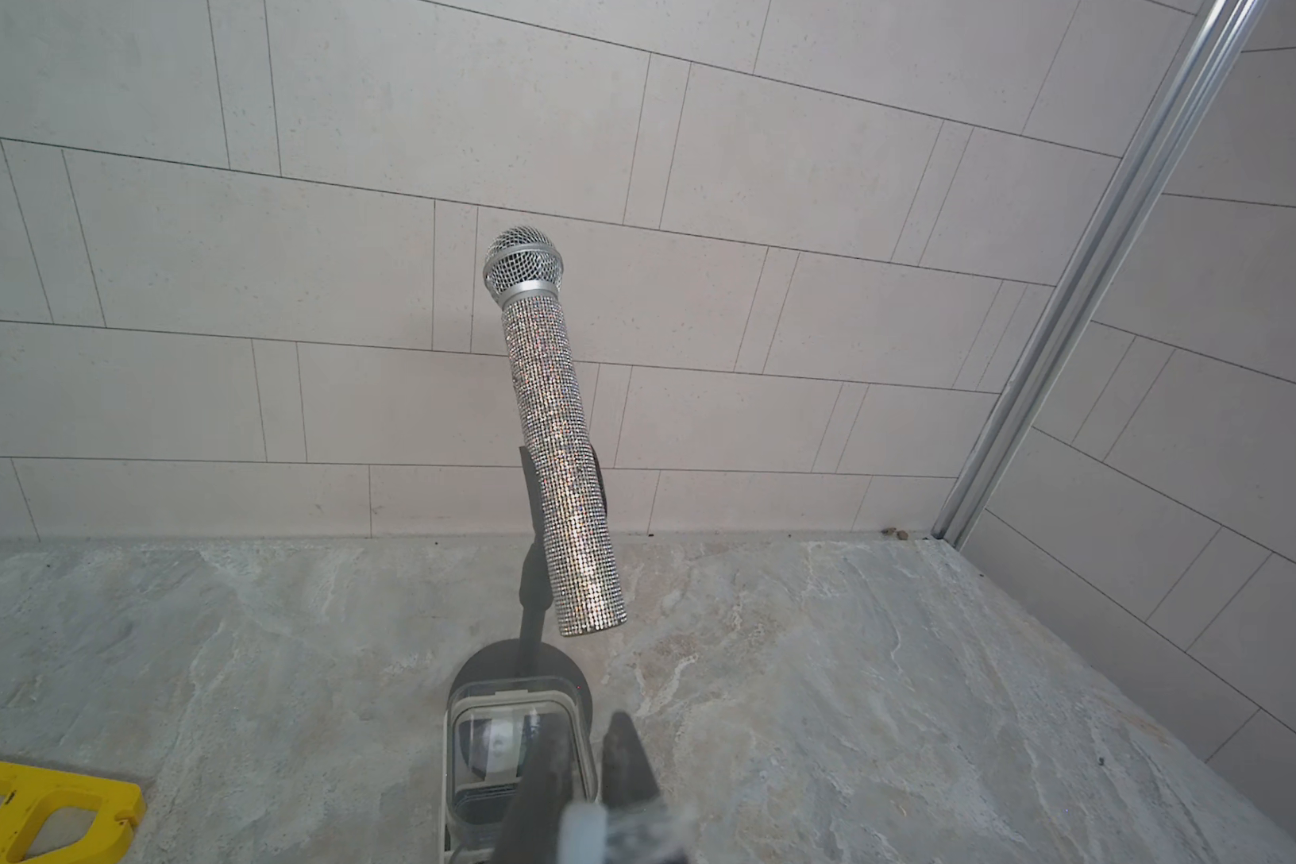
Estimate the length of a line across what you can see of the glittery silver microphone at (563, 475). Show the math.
Real size: about 21.7 cm
Opposite edges: (514, 227), (595, 630)
Size in the image = sqrt((595 - 514)^2 + (630 - 227)^2) = 411 px
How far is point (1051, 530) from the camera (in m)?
0.642
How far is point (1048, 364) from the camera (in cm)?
63.9
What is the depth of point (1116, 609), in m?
0.576
